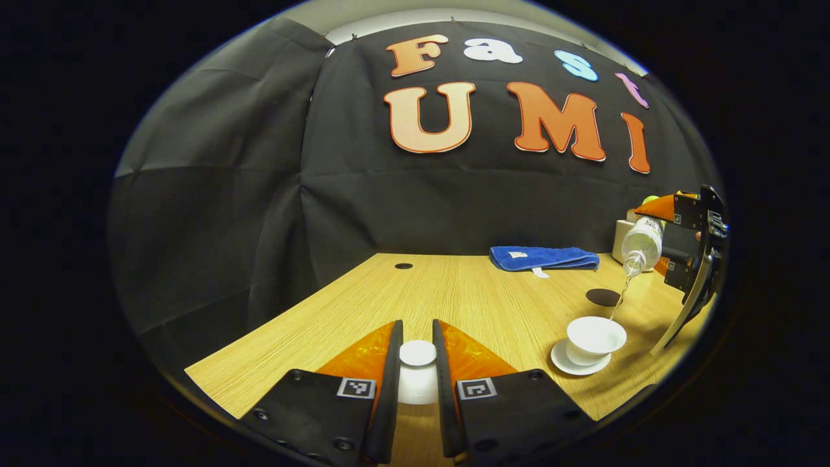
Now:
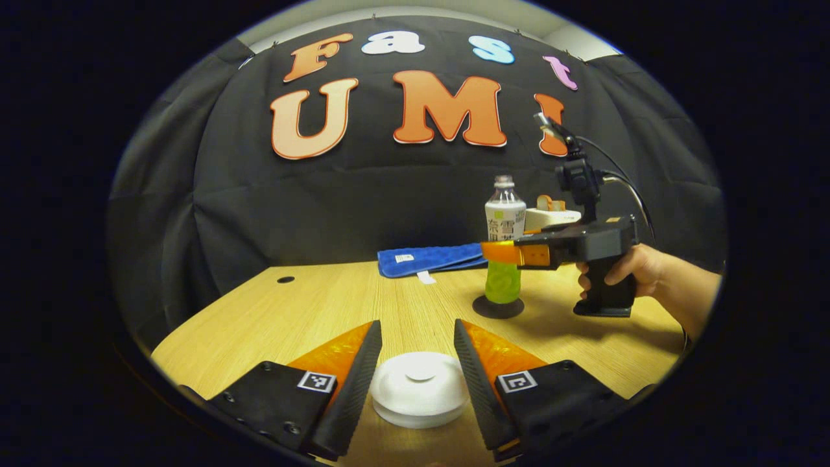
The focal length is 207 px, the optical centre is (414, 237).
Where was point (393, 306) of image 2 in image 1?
[525, 295]
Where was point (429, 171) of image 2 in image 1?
[544, 178]
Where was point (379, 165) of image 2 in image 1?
[502, 168]
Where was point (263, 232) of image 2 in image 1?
[378, 219]
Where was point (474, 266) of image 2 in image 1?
[579, 267]
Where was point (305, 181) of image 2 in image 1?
[431, 175]
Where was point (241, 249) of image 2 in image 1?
[351, 234]
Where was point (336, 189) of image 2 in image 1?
[462, 186]
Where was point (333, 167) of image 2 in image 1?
[458, 165]
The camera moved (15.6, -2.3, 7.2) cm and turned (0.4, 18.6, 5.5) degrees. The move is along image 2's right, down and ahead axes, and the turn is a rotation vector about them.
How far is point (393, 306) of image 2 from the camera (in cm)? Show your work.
Match in image 1: (525, 295)
Lens distortion: too large to triangulate
Estimated depth ≈ 38.2 cm
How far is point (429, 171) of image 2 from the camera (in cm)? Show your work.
Match in image 1: (544, 178)
Lens distortion: too large to triangulate
Estimated depth ≈ 58.0 cm
